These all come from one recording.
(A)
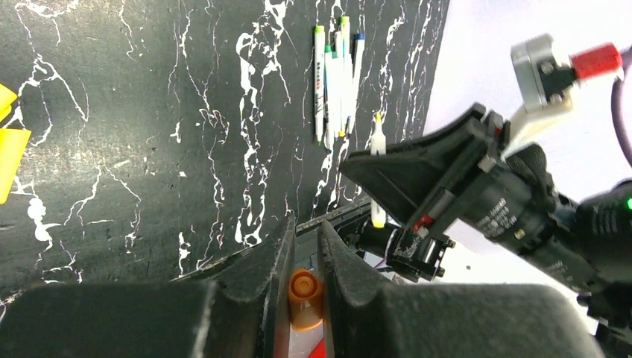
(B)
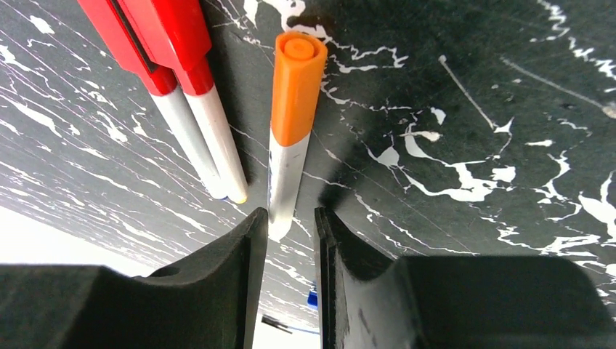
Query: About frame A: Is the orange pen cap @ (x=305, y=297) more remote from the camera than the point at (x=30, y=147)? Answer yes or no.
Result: No.
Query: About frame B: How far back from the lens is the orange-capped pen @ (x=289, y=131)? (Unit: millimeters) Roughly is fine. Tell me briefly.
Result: I'd estimate 88 mm.
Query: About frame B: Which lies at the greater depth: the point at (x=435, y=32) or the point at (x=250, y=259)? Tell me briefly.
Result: That's the point at (x=250, y=259).
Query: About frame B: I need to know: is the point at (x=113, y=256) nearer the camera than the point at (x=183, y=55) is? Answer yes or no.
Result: No.
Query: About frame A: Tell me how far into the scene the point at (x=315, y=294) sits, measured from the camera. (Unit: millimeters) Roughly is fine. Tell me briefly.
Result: Around 105 mm.
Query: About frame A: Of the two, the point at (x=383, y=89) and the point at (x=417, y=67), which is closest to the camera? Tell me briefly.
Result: Going with the point at (x=383, y=89).
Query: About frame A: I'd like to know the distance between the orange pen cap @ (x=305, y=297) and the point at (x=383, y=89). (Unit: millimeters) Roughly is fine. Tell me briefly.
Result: Around 464 mm.
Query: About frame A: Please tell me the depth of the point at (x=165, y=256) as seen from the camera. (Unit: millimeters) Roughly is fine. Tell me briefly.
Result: Estimated at 273 mm.
